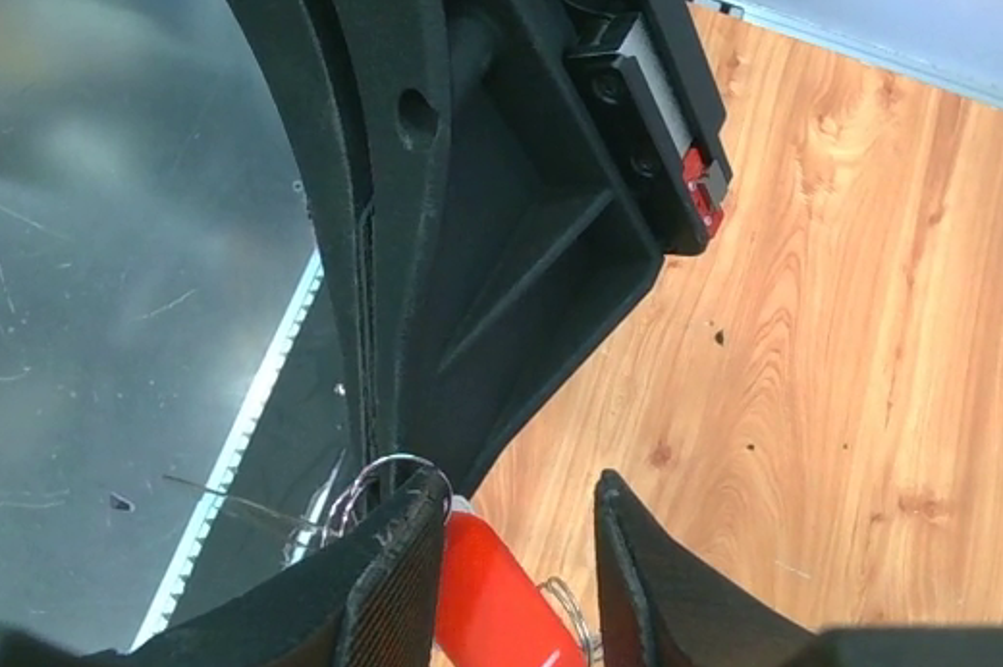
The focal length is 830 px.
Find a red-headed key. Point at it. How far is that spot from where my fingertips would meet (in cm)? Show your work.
Where the fingertips would meet: pixel (518, 485), depth ≈ 14.9 cm
Red-headed key: pixel (506, 640), depth ≈ 15.4 cm
Forward = object depth - fingertip depth = 15.4 - 14.9 = 0.5 cm
Right of the fingertips ≈ -0.3 cm
Down from the fingertips ≈ 2.9 cm
Total distance = √(forward² + right² + down²) = √(0.5² + (-0.3)² + 2.9²) = 3.0 cm
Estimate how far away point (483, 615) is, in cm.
15.2
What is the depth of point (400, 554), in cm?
10.4
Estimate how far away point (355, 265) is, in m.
0.146
